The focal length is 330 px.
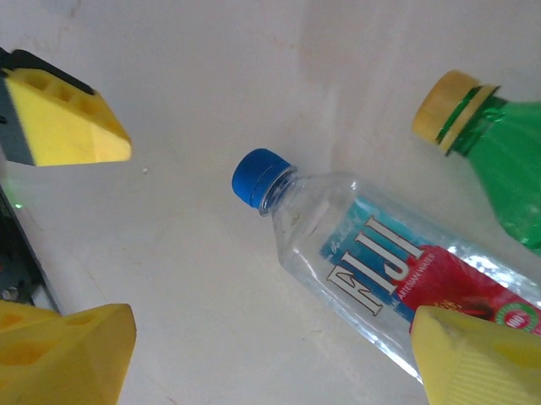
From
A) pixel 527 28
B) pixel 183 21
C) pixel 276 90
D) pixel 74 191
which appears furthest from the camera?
pixel 74 191

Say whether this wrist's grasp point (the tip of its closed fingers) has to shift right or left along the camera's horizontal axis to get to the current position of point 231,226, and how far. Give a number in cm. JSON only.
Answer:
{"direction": "left", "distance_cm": 2.6}

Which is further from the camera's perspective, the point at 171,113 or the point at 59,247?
the point at 59,247

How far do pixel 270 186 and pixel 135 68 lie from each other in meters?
0.17

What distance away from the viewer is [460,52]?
0.16 meters

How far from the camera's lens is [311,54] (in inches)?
7.61

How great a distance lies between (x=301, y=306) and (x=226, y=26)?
0.613 feet

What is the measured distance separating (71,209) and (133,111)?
11.1 centimetres

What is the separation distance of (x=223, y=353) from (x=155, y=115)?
18.0 centimetres

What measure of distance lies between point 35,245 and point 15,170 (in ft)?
0.27

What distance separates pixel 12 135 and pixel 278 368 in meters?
0.21

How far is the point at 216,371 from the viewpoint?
23.1 centimetres

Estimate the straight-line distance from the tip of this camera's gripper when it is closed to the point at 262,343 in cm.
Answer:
13.4

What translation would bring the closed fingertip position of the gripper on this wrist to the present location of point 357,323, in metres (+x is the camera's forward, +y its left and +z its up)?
(0.041, -0.035, -0.016)

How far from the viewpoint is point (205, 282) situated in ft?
0.76

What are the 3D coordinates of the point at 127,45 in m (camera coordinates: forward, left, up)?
(0.259, 0.111, 0.123)

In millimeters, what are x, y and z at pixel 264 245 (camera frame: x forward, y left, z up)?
(211, 3, -28)

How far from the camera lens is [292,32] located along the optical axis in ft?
0.65

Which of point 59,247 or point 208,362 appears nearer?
point 208,362

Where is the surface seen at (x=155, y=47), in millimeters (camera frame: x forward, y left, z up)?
(246, 84, 116)

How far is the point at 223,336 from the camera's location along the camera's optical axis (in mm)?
227

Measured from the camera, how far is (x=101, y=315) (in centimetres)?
8.1

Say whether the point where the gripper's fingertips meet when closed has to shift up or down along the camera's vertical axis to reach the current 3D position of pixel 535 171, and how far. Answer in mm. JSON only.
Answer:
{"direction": "up", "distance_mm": 44}

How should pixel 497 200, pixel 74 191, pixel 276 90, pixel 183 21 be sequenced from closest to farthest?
1. pixel 497 200
2. pixel 276 90
3. pixel 183 21
4. pixel 74 191

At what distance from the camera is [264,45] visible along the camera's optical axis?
20.7 cm

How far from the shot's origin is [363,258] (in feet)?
0.43

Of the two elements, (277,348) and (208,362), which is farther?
(208,362)
